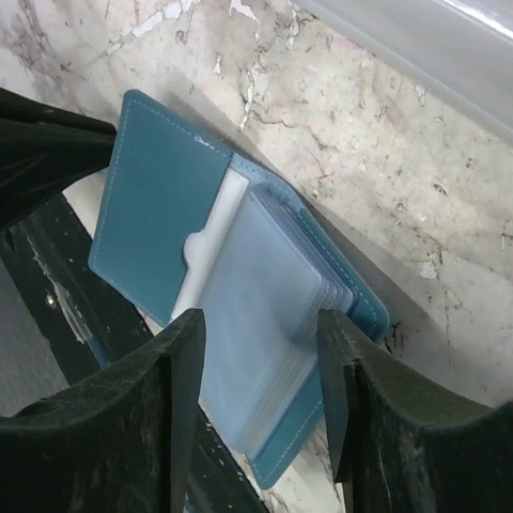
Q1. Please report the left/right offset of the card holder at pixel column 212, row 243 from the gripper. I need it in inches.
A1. 0.9 inches to the left

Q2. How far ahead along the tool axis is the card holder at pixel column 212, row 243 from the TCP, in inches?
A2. 2.0 inches

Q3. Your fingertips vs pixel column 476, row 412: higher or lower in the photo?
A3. higher

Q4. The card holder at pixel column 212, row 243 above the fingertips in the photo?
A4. yes

